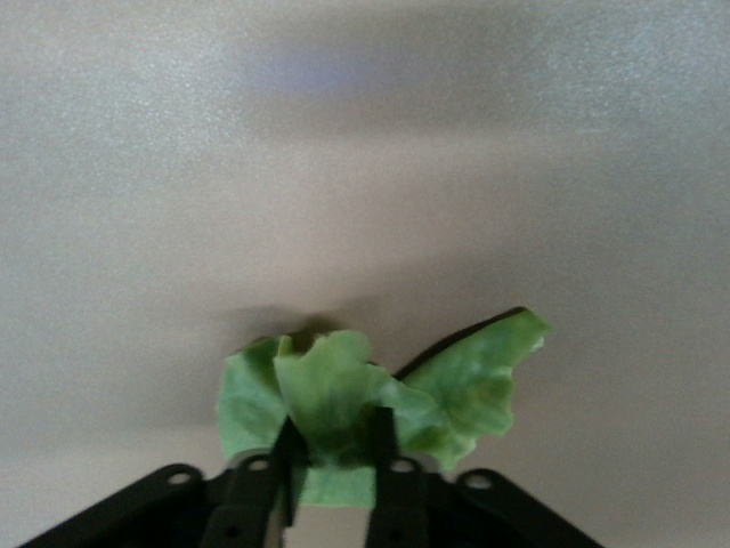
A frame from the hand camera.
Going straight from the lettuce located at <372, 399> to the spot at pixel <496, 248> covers 6cm.
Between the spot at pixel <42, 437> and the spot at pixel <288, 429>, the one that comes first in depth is the spot at pixel <288, 429>.
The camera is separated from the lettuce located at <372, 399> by 14cm.
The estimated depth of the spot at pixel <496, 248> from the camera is 15cm.
